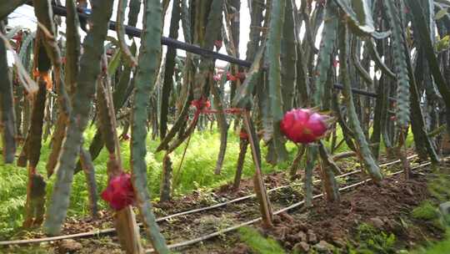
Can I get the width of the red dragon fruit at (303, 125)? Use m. Approximately 0.08 m.
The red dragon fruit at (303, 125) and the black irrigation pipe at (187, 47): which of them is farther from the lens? The black irrigation pipe.
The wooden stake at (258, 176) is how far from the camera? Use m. About 1.82 m from the camera.
